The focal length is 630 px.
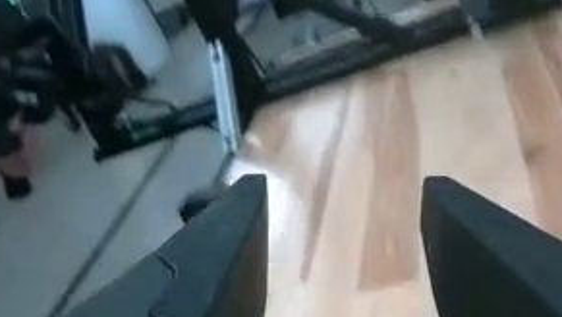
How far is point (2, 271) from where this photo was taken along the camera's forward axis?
10.286ft

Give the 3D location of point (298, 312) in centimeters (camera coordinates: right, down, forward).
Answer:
(1.3, 11.1, 47.2)

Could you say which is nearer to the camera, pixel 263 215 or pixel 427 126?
pixel 263 215

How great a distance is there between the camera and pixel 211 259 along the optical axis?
0.247 ft

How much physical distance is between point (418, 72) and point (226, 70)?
0.25 m

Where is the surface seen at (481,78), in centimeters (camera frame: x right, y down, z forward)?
(21.1, -8.5, 65.0)

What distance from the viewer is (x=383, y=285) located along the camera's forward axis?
457 mm

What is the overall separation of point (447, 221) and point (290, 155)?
60.5cm

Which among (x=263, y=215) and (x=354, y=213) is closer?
(x=263, y=215)

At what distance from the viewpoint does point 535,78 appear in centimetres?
59.9

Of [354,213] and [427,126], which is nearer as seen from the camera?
[354,213]

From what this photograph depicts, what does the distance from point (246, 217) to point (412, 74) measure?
2.205 feet

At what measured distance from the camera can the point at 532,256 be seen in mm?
76

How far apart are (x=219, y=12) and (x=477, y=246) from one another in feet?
2.49

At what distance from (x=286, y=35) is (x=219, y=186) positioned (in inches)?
14.30

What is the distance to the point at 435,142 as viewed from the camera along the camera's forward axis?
0.58m

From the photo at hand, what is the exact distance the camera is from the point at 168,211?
2908mm

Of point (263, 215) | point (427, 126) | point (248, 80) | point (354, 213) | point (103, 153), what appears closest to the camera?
point (263, 215)

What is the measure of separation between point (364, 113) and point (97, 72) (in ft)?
1.37

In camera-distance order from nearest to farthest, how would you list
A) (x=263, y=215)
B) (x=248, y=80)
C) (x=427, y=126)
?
(x=263, y=215), (x=427, y=126), (x=248, y=80)

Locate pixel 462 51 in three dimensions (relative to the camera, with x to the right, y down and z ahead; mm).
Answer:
(213, -127, 725)

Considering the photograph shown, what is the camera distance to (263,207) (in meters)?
0.10

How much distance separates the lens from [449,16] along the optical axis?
0.78 meters
